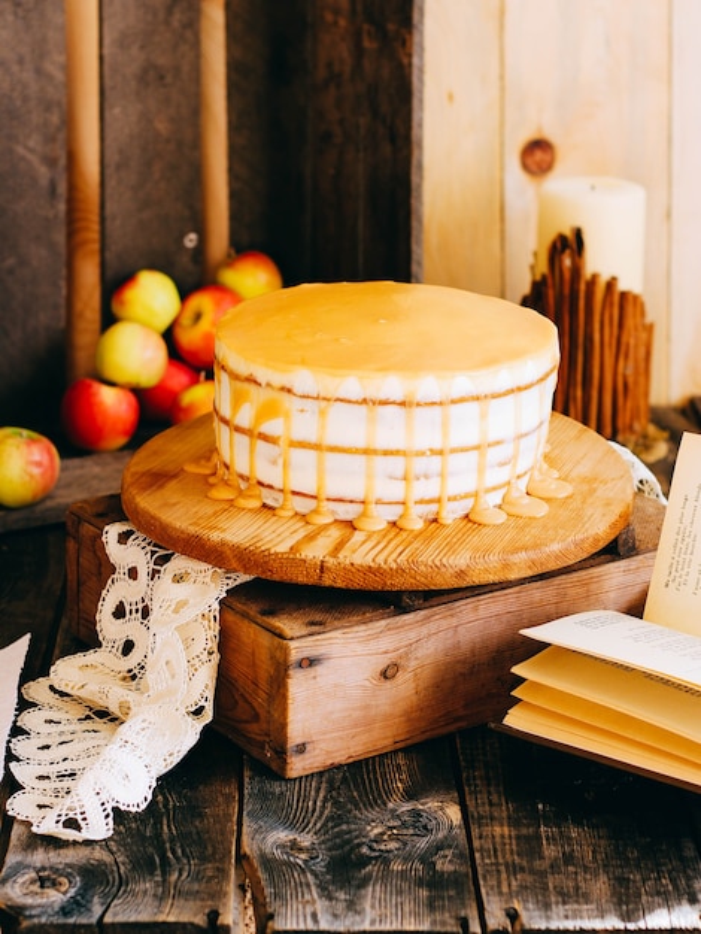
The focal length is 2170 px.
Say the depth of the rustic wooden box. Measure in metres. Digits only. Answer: 1.172
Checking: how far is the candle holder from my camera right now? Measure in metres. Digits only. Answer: 1.597
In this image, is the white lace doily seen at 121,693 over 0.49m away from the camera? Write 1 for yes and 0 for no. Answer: 1
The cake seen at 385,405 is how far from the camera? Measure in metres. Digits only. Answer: 1.174
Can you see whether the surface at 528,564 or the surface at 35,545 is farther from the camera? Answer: surface at 35,545
